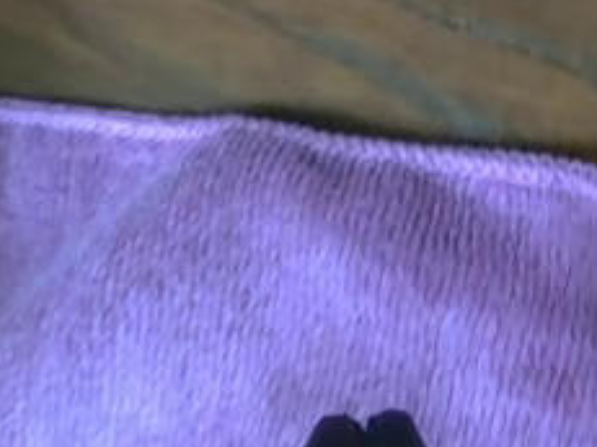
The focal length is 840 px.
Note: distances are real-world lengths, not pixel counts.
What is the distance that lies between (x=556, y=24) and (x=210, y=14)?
0.221 feet

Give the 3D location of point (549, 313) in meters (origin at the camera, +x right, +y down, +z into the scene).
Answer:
(0.041, 0.015, 0.136)

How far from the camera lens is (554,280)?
0.137 m

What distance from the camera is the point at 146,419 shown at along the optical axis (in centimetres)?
16.0

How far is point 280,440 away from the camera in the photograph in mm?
153

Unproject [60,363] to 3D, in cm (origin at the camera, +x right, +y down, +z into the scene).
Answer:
(-4.5, 2.6, 16.5)

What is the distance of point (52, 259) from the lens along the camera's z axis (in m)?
0.175

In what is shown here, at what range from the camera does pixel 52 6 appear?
181mm

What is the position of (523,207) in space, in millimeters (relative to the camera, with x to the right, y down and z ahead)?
(38, -3, 140)

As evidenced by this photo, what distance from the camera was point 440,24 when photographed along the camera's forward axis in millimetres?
148

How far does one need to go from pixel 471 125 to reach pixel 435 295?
0.099 feet

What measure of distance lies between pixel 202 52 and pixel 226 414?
0.069 m

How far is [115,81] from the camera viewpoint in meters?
0.173

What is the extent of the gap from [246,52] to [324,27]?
1.6 centimetres

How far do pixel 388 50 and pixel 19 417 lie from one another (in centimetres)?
10.0

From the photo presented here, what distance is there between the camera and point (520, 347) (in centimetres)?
13.7

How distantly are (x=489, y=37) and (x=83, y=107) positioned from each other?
8.5 cm

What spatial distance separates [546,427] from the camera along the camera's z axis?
0.134 m
